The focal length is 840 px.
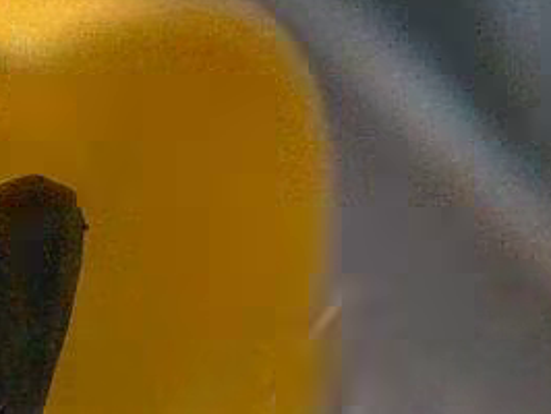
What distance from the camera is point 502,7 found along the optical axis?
0.322m

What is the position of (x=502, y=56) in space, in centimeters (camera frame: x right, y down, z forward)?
(9.2, -6.1, 33.3)

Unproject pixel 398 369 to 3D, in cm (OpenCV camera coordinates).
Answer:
(4.3, 5.7, 29.7)

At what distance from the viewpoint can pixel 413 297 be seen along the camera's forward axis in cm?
31.3

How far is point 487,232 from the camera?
33.8 cm

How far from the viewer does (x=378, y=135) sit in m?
0.343

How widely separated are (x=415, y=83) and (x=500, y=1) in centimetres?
5.1

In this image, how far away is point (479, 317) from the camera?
318 millimetres

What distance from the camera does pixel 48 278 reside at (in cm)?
8.9

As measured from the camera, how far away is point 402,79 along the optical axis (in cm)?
35.3

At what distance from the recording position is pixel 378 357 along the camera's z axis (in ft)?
0.972

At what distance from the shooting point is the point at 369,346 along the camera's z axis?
0.297 metres

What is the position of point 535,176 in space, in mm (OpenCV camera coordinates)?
(108, -13, 344)
